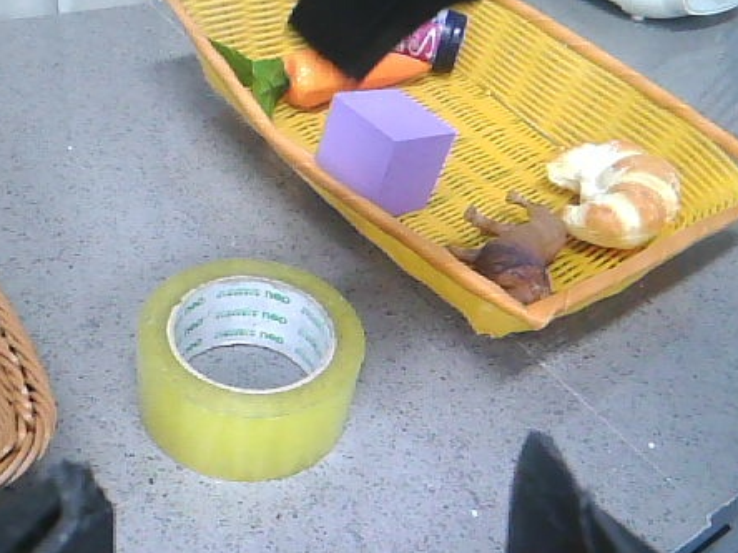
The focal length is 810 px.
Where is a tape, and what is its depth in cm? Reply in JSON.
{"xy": [223, 430], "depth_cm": 36.5}
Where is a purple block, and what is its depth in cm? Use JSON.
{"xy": [386, 145], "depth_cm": 49.6}
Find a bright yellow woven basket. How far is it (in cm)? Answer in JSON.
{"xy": [531, 92], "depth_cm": 66.8}
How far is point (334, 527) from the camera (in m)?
0.38
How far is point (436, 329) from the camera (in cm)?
48.7
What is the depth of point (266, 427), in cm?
36.4
